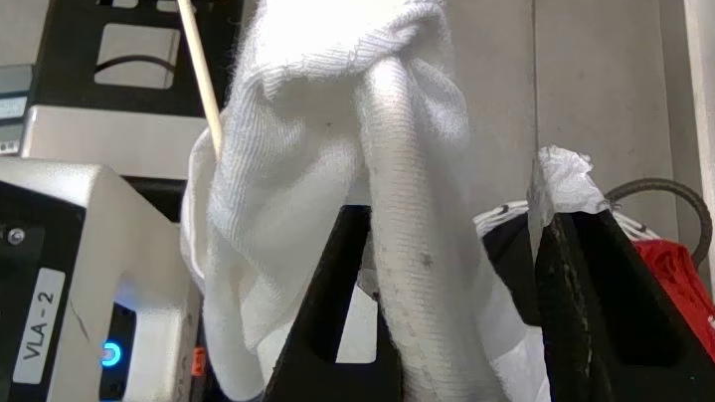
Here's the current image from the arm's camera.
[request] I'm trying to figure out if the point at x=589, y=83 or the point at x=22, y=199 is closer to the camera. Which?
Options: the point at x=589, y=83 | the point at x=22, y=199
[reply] the point at x=22, y=199
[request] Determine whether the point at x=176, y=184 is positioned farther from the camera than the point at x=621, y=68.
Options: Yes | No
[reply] No
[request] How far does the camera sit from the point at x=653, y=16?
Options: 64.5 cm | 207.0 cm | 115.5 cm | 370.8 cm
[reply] 115.5 cm
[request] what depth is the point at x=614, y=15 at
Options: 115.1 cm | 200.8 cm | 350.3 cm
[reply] 115.1 cm
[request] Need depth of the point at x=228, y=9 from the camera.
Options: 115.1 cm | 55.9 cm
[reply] 55.9 cm
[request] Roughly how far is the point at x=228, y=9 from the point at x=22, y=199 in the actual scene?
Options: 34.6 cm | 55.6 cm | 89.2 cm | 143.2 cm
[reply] 34.6 cm
